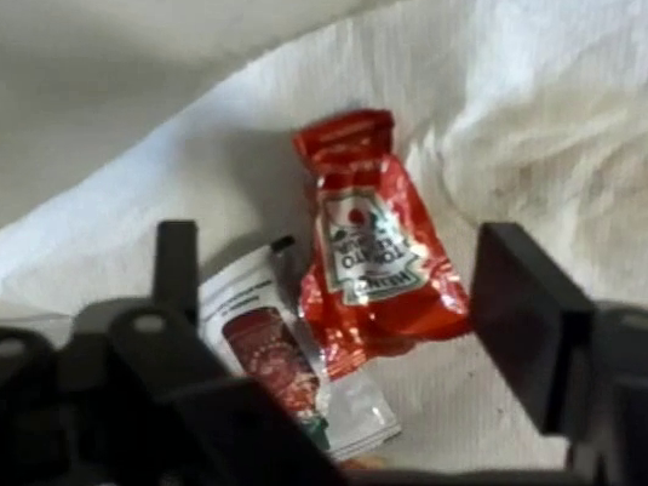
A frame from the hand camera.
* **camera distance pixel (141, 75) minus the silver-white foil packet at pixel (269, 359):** -4.0 cm.
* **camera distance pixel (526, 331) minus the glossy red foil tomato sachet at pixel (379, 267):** -6.1 cm.
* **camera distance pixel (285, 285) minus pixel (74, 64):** 3.0 cm.
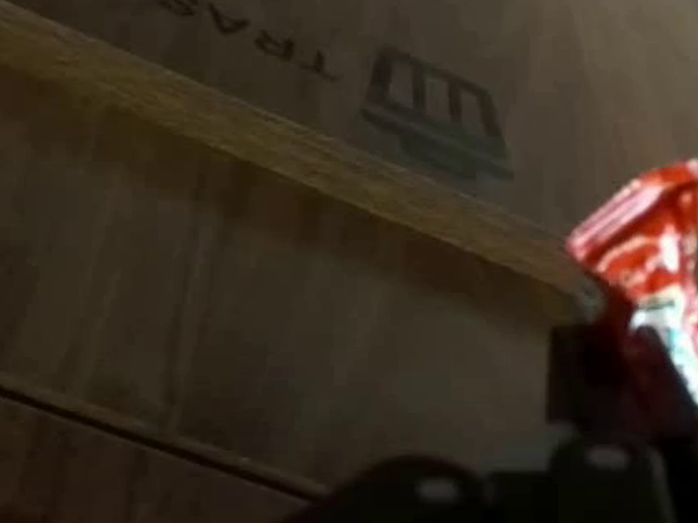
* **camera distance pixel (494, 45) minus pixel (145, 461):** 26.3 cm.
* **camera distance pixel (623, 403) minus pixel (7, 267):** -14.2 cm.
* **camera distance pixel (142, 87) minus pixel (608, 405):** 23.3 cm.
